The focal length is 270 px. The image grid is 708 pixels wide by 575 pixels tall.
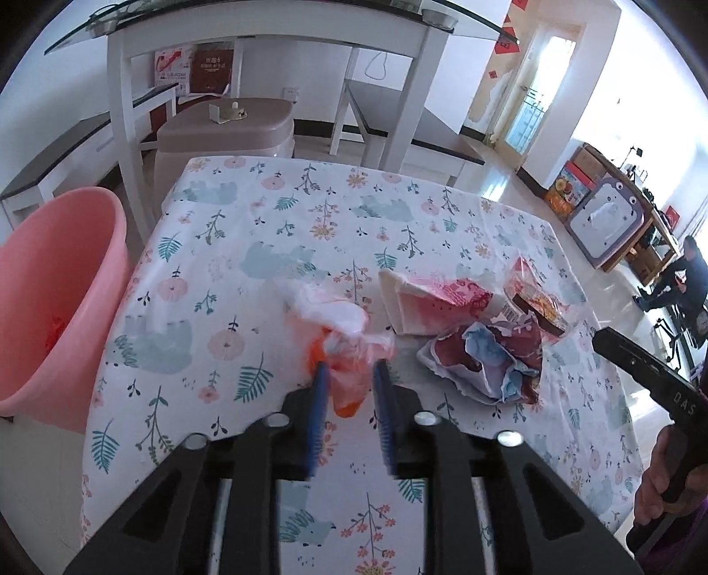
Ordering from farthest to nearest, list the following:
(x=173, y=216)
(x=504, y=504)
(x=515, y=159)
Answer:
(x=515, y=159) > (x=173, y=216) > (x=504, y=504)

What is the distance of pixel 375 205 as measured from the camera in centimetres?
26.8

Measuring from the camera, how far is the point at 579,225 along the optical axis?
1.57 metres

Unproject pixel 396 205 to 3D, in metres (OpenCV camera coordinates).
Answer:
(0.046, -0.101, 0.275)

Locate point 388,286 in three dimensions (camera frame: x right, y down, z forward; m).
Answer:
(0.025, -0.010, 0.193)

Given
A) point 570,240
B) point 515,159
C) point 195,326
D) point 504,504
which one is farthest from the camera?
point 515,159

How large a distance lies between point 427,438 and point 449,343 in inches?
4.22

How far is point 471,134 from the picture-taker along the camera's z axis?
2487mm

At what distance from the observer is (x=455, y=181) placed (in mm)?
642

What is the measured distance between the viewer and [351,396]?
120 millimetres

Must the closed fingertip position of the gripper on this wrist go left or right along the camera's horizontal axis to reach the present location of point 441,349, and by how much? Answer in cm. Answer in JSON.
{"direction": "right", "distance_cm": 5.8}

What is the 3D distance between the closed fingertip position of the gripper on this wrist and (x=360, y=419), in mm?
36

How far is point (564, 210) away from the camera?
171.3 centimetres

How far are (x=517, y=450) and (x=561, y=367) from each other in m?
0.21

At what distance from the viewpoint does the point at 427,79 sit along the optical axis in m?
0.36

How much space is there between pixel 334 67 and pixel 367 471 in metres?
1.74

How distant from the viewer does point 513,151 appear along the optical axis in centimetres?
225.2

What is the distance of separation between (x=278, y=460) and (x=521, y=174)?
291.6 centimetres

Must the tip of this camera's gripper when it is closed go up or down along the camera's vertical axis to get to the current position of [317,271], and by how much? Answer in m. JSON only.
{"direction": "up", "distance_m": 0.057}

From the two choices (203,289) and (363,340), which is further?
(203,289)

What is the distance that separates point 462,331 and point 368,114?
656 millimetres

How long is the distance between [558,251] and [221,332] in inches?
16.94

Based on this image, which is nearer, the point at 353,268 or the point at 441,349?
the point at 441,349

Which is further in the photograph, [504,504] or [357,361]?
[357,361]

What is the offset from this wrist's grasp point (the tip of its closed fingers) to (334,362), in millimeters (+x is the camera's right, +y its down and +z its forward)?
(-8, -7, -10)

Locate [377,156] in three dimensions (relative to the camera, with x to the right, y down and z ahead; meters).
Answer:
(0.058, -0.330, 0.563)

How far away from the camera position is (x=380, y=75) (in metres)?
1.11
